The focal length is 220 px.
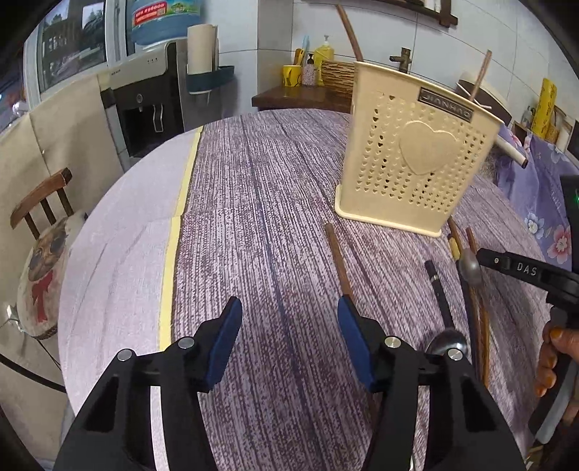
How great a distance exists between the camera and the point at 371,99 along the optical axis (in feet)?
0.436

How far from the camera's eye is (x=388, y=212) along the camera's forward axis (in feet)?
0.694

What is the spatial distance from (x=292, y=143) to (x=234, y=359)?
31.7cm

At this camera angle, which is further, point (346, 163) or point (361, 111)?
point (346, 163)

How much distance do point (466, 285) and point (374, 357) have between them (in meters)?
0.179

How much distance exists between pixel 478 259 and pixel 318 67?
3.213 ft

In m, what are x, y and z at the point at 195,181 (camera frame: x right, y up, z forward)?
(-0.123, 0.080, 0.263)

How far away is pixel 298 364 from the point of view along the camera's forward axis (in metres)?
0.132

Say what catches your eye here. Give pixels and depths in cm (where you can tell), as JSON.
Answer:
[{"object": "cream perforated utensil holder", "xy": [416, 159], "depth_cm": 15.9}, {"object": "water dispenser", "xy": [152, 94]}, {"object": "single brown chopstick", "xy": [337, 261], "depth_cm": 18.7}, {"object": "purple-clothed round table", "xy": [253, 203], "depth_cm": 23.2}, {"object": "cushion", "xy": [40, 246]}, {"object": "black-handled utensil", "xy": [438, 290], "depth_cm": 16.8}]

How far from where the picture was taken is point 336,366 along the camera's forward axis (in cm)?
13.1

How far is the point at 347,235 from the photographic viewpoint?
0.211 meters

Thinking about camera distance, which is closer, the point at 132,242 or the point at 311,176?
the point at 132,242

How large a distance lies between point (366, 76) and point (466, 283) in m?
0.211

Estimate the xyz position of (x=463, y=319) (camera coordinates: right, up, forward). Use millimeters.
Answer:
(161, -70, 150)

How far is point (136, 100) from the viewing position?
1.603ft

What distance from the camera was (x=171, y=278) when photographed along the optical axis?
0.553ft

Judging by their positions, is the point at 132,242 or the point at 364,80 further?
the point at 132,242

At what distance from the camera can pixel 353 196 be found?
20.9 cm
